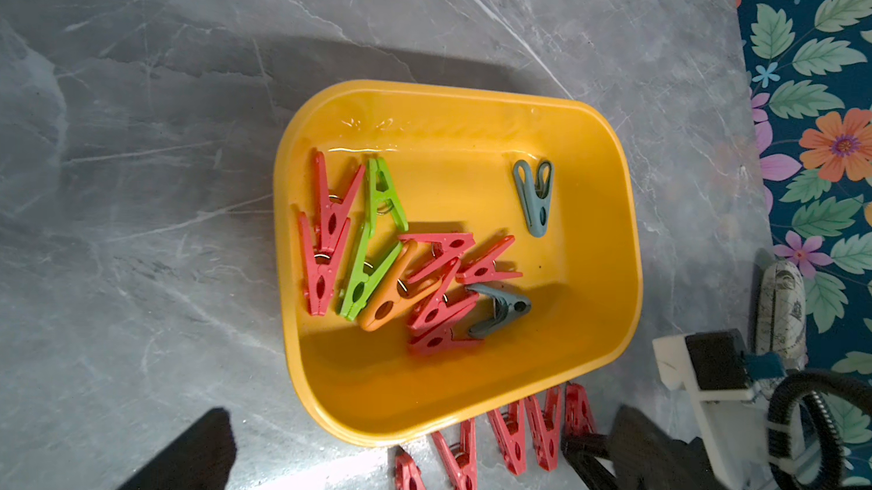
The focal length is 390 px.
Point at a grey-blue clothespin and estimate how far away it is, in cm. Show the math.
Position in the image: (535, 193)
Edge pixels: (533, 173), (533, 235)
Span in pixels = 235 − 173 = 62 px
Actual span ≈ 4.7 cm
Distance from the camera = focal length × actual span / span in pixels = 390 × 4.7 / 62 = 29.6 cm
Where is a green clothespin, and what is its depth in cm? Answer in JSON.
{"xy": [361, 283], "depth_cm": 23.9}
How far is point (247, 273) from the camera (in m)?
0.219
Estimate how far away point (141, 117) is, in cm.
20.4
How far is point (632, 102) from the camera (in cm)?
41.0
